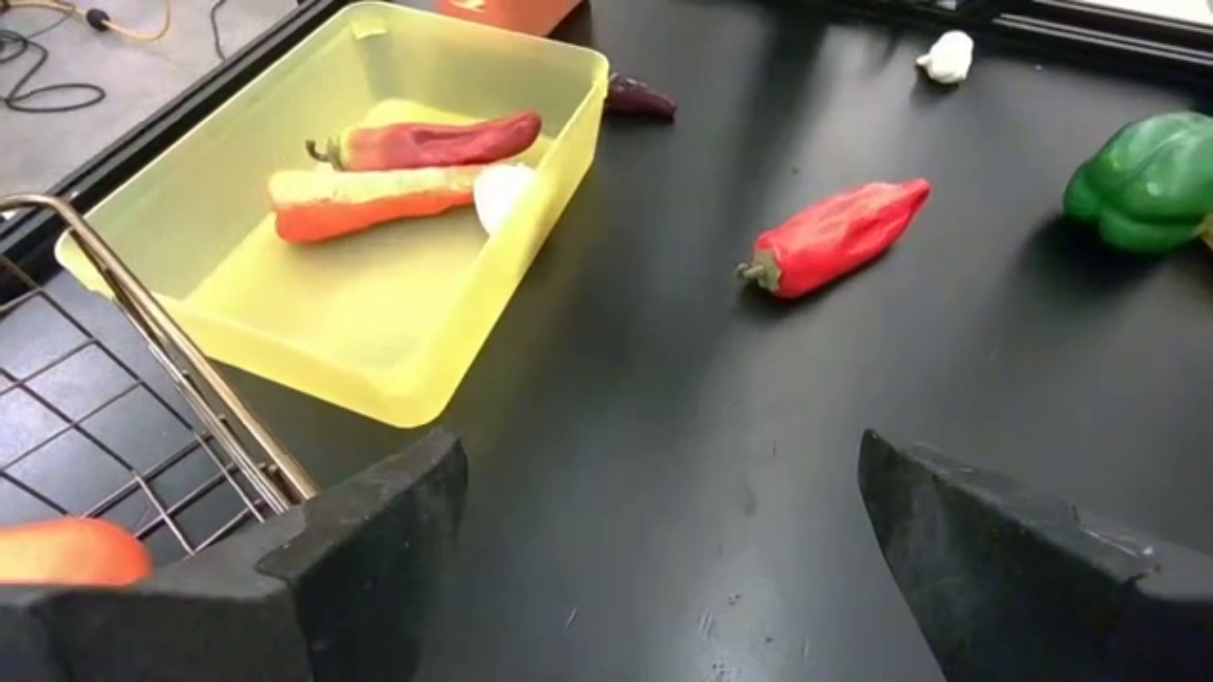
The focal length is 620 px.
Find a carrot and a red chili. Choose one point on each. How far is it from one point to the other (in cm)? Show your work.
Carrot: pixel (370, 197), depth: about 35.7 cm
Red chili: pixel (427, 141), depth: about 38.0 cm
Offset in the image plane: about 4.9 cm
Depth offset = 38.0 - 35.7 = 2.3 cm
Total distance = sqrt(offset in the image plane^2 + depth offset^2) = sqrt(4.9^2 + 2.3^2) = 5.4 cm
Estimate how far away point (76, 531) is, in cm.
21.4
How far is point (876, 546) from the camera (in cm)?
27.7
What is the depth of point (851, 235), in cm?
35.3
